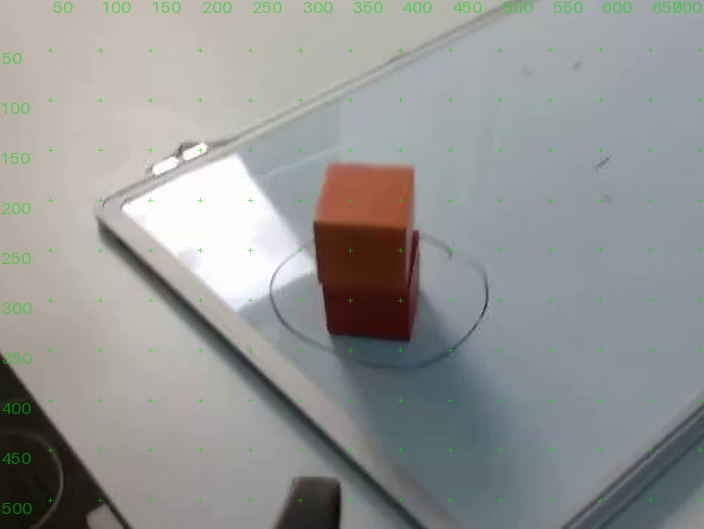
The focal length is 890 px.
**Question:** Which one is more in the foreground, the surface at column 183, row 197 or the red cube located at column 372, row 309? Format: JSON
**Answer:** {"answer": "red cube located at column 372, row 309"}

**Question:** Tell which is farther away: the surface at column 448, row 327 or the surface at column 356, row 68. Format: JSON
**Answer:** {"answer": "surface at column 356, row 68"}

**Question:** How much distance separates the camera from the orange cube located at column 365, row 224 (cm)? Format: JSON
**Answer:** {"answer_cm": 45.5}

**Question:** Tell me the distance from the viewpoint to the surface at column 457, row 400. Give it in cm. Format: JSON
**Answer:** {"answer_cm": 49.5}

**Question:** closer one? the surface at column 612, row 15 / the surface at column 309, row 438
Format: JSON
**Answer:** {"answer": "surface at column 309, row 438"}

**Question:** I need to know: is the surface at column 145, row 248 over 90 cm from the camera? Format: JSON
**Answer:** {"answer": false}

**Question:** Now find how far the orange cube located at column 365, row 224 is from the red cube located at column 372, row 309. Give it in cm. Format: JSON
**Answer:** {"answer_cm": 6.7}

